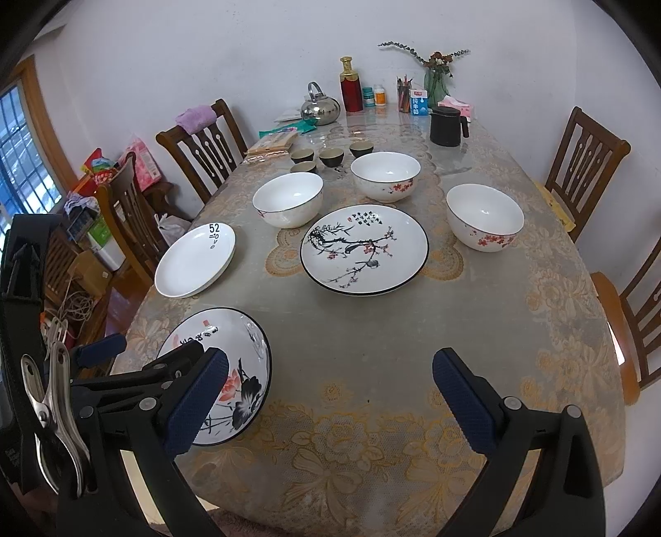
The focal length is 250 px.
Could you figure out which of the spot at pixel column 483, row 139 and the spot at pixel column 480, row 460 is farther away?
spot at pixel column 483, row 139
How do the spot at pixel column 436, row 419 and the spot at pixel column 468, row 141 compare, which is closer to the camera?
spot at pixel column 436, row 419
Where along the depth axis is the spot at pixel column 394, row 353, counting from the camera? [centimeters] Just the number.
27.2
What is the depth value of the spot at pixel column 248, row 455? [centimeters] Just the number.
21.7
